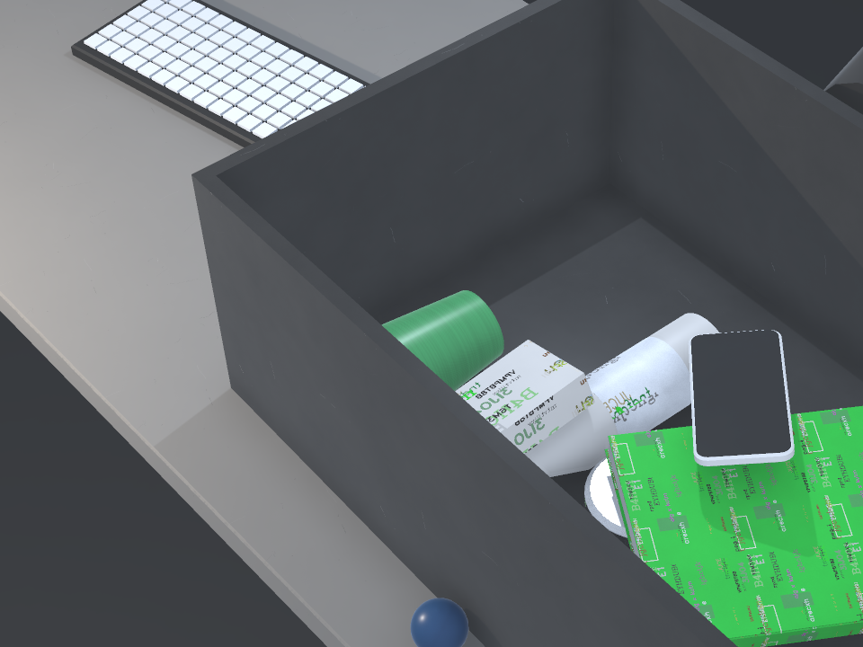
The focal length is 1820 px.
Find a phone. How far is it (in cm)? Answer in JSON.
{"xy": [740, 399], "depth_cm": 129.0}
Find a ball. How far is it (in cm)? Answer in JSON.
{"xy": [439, 624], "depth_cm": 122.0}
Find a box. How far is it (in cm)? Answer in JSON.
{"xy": [529, 394], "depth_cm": 129.7}
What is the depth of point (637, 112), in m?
1.498
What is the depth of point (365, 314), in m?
1.173
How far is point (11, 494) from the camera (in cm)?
230.2
